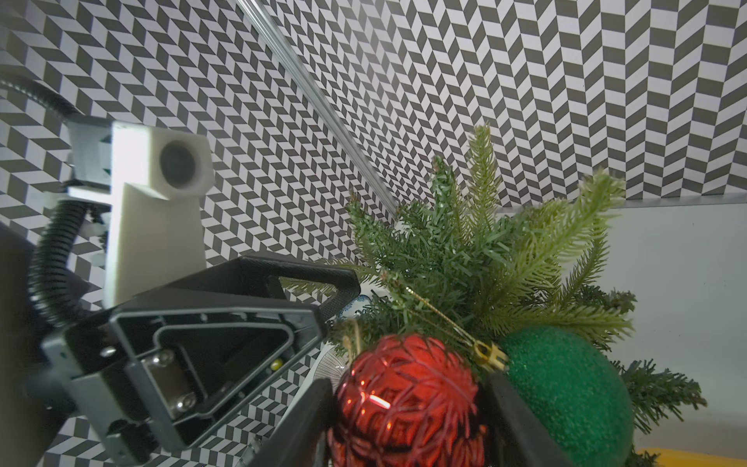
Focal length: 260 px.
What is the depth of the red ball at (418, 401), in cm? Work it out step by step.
Real span ≈ 3.8 cm
Endpoints: (338, 401), (473, 401)
Span in the image = 473 - 338 = 135 px
Distance from the camera = focal length · real span / span in the image = 260 · 3.8 / 135 = 7.3 cm
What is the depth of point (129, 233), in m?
0.121
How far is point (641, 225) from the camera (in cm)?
45.0
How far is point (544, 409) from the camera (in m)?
0.105
